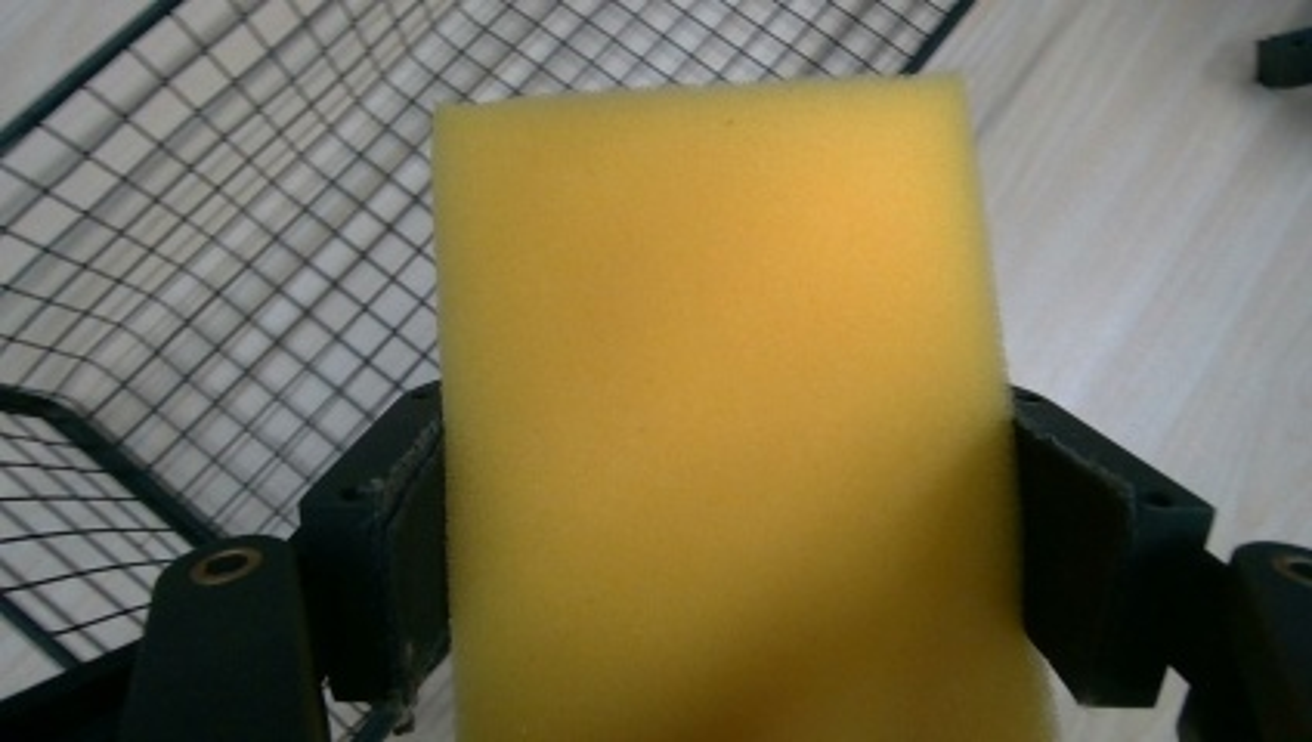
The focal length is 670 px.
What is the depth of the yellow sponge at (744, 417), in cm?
7.4
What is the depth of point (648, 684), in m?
0.070
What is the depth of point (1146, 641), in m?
0.064
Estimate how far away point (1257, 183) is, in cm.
24.9
